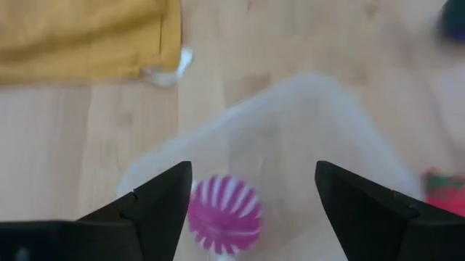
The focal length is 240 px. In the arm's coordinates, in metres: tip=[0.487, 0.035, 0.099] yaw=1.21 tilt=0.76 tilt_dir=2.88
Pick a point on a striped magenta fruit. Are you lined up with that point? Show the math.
Striped magenta fruit: at (224, 213)
Where the gripper would land, going straight down: (257, 193)
Offset right in the picture ~ -0.022 m
Offset up in the picture ~ -0.014 m
Picture right, in the arm's axes = (cos(yaw), sin(yaw)) = (cos(1.21), sin(1.21)) = (0.353, 0.936)
Picture up, in the arm's axes = (-sin(yaw), cos(yaw)) = (-0.936, 0.353)
Move = offset right * picture right + offset up * picture up = -0.022 * (0.353, 0.936) + (-0.014) * (-0.936, 0.353) = (0.005, -0.026) m
Goal = tip + move = (0.487, 0.035) + (0.005, -0.026) = (0.492, 0.009) m
Length of the move = sqrt(0.005**2 + (-0.026)**2) = 0.026 m
Lined up (within 0.02 m)? 0.026 >= 0.02, so no
